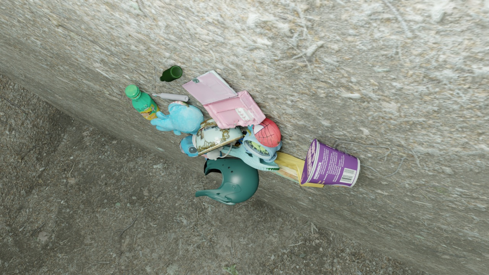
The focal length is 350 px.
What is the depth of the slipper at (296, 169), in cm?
120.9
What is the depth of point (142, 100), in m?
1.219
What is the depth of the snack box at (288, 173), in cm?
133.8
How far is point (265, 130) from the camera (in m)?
0.921
